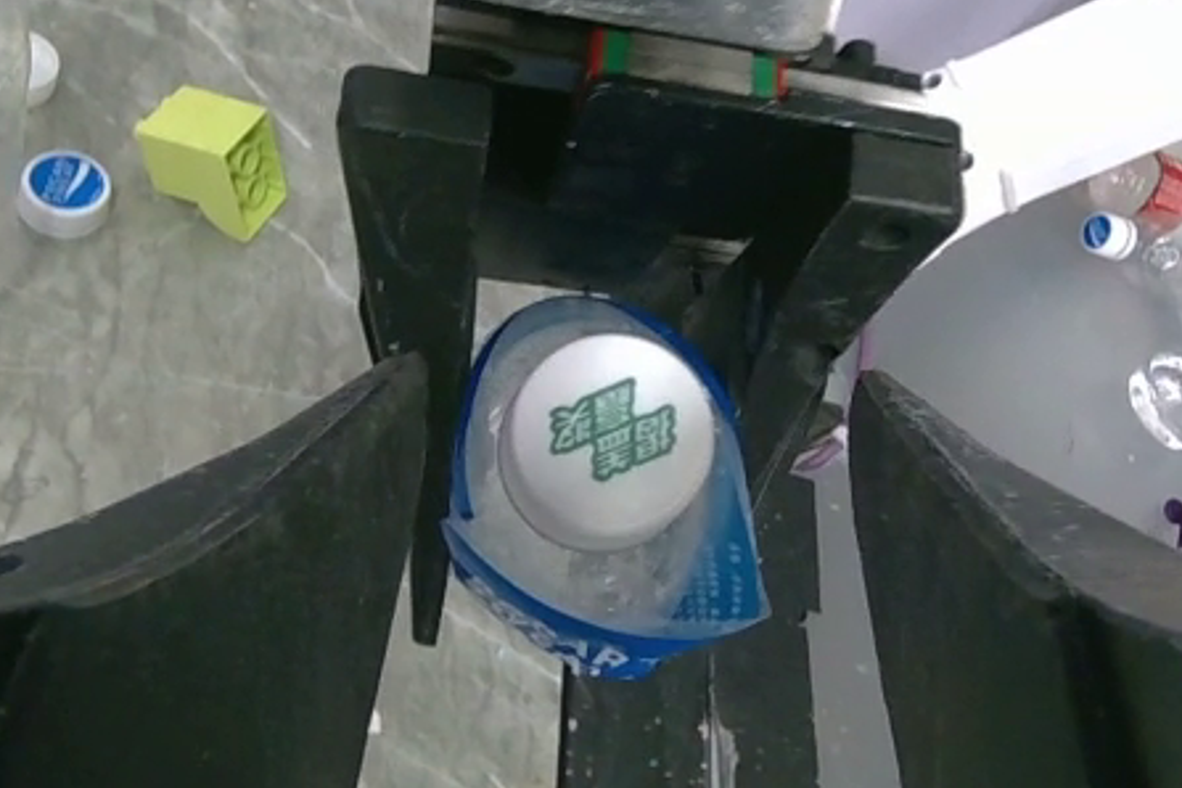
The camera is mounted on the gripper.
[request] Depth check: which is nearer the camera, the cap at 609,432 or the yellow-green block at 210,146?
[reply] The cap.
[request] Before the grasp: does the cap at 609,432 fit within a 7 cm grip aperture?
[reply] Yes.
[request] How wide is the yellow-green block at 210,146 where the fingers would close on it?
[reply] Around 6.1 cm.
